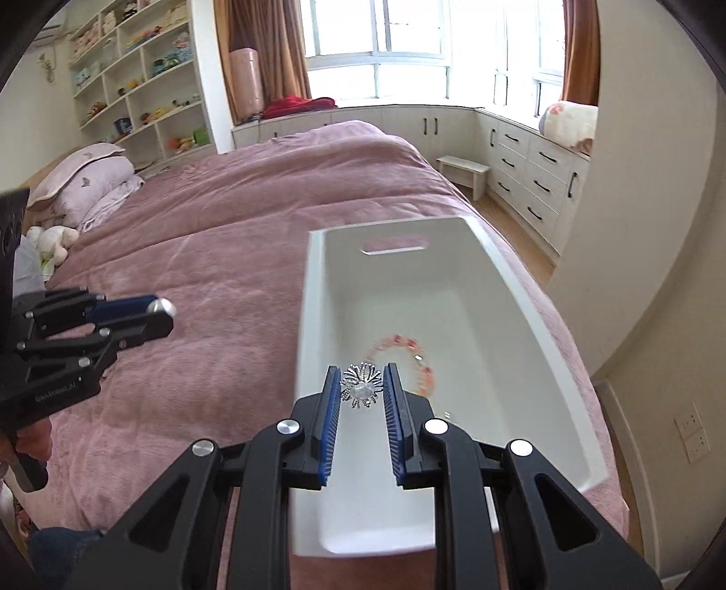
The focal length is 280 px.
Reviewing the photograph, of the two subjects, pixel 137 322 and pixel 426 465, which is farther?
pixel 137 322

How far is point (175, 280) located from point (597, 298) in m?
1.072

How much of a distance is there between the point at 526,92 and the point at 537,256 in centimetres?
165.2

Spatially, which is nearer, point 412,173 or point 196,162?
point 412,173

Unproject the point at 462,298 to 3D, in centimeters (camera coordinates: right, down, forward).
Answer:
(12.2, 0.4, 33.0)

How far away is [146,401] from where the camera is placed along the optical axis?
0.257m

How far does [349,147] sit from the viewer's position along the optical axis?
0.730 metres

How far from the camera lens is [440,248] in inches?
12.65

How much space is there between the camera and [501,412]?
0.225 m

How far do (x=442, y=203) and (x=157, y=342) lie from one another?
0.575 m

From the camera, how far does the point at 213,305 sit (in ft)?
1.222

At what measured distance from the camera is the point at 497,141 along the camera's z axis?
1468 mm

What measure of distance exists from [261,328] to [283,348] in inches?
1.90

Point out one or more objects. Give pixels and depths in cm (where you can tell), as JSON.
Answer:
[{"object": "white bin", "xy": [313, 327], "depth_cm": 20.2}, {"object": "pink beaded bracelet", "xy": [420, 359]}, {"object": "soft toy", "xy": [51, 240]}, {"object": "spiky silver brooch", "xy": [362, 387], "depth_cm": 12.2}]

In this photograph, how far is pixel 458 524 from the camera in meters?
0.039

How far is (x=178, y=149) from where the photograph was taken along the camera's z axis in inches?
52.61

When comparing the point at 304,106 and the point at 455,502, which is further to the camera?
the point at 304,106

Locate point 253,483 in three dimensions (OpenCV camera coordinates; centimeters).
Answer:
(-2.5, 4.3, 5.0)
